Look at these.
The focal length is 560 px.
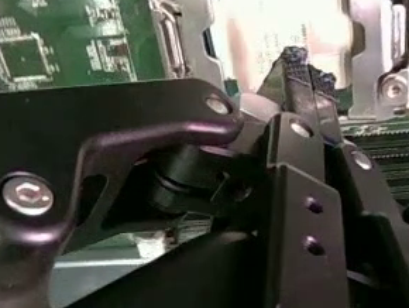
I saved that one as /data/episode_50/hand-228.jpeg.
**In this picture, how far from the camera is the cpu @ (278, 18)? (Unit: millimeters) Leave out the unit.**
171

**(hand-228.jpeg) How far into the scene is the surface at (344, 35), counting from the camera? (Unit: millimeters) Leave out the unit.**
171

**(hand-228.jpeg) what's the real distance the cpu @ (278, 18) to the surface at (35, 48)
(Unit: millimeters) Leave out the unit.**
86

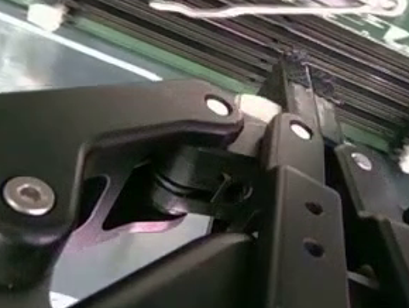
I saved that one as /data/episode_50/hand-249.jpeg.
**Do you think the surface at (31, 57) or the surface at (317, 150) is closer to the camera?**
surface at (317, 150)

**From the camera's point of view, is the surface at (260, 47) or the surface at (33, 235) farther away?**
surface at (260, 47)

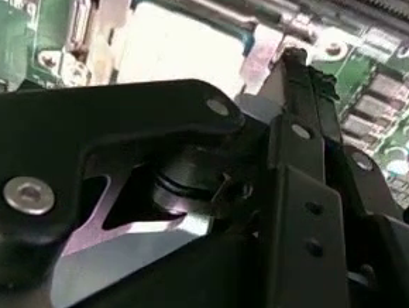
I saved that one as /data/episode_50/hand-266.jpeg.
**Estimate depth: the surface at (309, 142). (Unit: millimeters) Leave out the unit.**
117

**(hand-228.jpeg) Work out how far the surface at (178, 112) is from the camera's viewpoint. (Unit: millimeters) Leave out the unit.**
104

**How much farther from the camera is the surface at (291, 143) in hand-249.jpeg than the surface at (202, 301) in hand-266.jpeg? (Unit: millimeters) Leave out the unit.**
36

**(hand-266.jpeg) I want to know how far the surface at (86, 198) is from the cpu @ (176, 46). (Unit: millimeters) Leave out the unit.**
105

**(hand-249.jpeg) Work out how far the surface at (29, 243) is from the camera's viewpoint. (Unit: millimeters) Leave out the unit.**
69

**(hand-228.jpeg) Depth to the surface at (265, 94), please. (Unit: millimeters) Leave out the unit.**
152

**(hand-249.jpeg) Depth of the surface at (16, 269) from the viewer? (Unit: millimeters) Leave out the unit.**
72

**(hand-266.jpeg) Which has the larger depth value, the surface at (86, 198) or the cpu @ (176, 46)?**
cpu @ (176, 46)

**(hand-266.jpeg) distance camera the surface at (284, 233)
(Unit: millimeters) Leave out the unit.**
81

